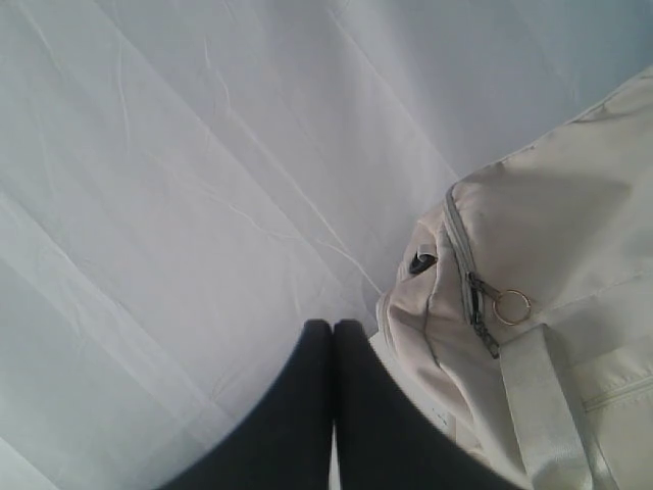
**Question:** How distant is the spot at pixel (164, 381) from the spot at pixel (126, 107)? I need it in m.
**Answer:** 0.419 metres

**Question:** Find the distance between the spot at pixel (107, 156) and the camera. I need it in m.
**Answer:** 0.718 metres

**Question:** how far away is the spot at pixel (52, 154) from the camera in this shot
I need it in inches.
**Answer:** 27.6 inches

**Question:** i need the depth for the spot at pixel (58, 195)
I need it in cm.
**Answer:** 71.2 centimetres

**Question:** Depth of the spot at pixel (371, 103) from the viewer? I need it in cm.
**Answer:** 79.6 centimetres

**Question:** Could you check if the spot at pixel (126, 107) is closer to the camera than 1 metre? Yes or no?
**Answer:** yes

